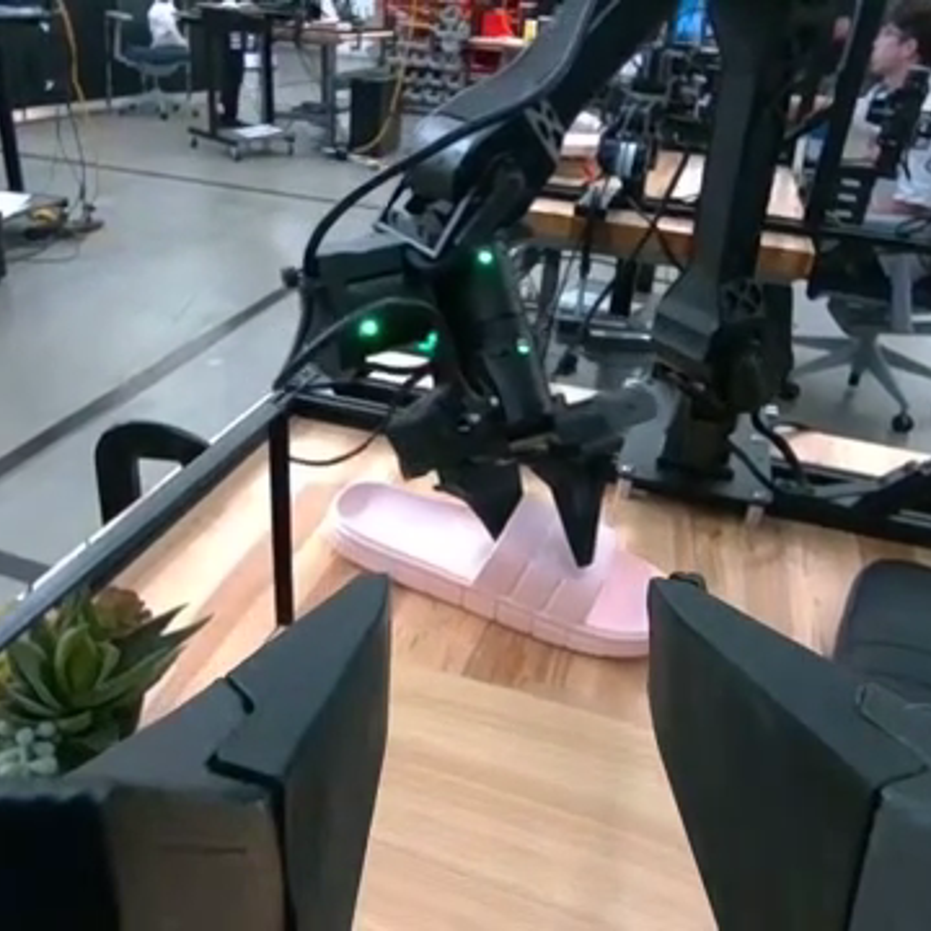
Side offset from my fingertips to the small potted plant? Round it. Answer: Left: 0.18 m.
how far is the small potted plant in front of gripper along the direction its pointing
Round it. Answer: 0.21 m.
